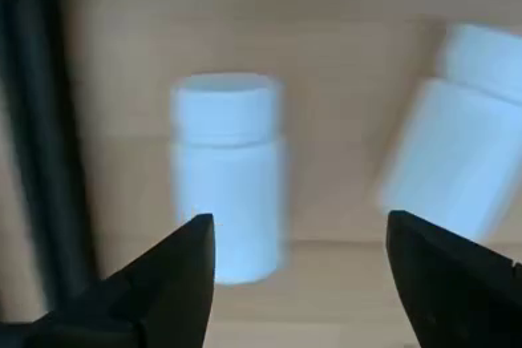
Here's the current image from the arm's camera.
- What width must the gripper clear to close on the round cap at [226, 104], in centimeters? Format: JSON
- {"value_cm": 2.6}
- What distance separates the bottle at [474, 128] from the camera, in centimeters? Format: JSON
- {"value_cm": 13.7}
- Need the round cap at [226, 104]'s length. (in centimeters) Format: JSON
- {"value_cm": 3.8}
